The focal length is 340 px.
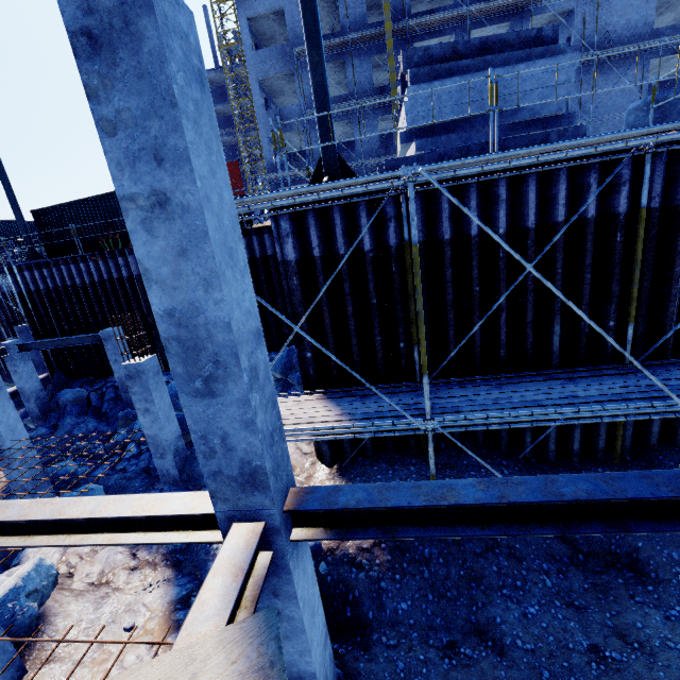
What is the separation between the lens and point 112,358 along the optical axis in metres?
14.4

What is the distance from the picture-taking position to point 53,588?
663 cm

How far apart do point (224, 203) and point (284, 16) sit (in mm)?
34549

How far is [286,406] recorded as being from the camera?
282 inches

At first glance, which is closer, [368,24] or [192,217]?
[192,217]

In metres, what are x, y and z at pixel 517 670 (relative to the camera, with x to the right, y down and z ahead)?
(2.43, 4.51, 4.64)

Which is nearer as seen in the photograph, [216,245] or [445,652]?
[216,245]

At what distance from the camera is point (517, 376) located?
718cm

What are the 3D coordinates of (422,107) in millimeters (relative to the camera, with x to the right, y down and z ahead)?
(2091, -5895, 8633)

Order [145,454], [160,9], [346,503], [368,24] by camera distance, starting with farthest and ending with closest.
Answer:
[368,24]
[145,454]
[346,503]
[160,9]

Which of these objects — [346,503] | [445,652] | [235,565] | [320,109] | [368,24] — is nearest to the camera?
[235,565]

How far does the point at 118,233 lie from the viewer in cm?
1641

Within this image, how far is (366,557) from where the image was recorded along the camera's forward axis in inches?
234

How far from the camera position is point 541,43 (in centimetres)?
877

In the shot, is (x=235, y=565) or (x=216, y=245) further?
(x=235, y=565)

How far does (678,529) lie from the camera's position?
2.89m

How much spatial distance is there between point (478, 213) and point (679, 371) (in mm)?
4690

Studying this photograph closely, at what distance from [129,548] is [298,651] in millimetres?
6361

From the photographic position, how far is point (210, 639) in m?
2.24

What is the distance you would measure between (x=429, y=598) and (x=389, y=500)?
12.0 ft

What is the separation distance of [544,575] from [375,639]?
294 cm

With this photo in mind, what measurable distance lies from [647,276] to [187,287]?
25.5 feet

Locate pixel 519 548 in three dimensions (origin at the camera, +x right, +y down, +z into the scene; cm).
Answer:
(310, 361, 588)
